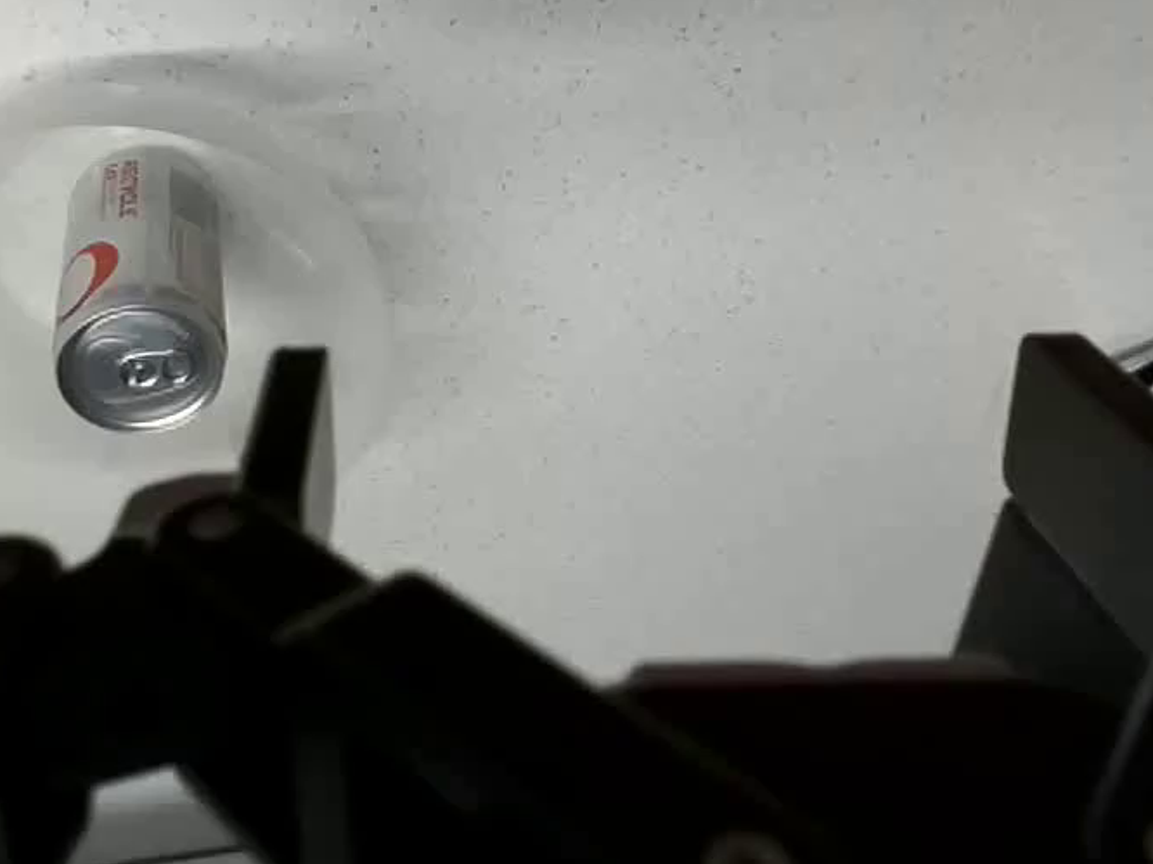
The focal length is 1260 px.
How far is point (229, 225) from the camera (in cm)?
51.3
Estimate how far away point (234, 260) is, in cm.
52.2
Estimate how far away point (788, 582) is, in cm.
70.6
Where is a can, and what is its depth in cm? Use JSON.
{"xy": [146, 274], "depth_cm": 41.2}
